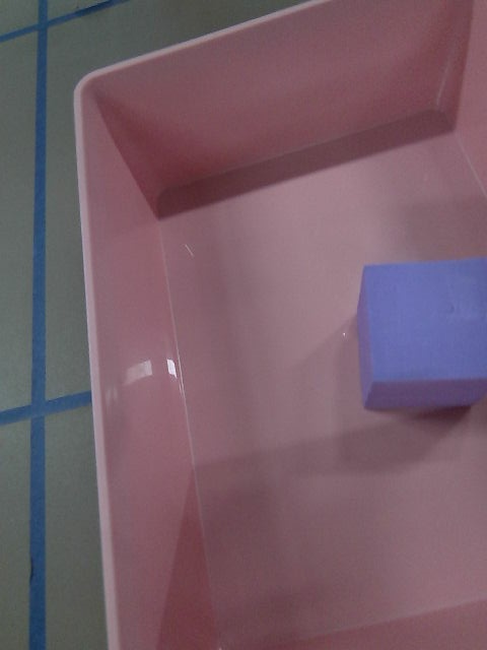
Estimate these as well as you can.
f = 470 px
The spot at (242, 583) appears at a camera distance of 10 inches.
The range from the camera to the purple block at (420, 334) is 9 inches.
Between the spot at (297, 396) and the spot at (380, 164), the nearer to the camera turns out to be the spot at (297, 396).
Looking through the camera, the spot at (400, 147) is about 13 inches away.
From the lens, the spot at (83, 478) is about 12 inches away.
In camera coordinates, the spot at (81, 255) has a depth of 14 inches.
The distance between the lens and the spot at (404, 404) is 10 inches.
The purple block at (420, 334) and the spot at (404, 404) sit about 2 inches from each other.
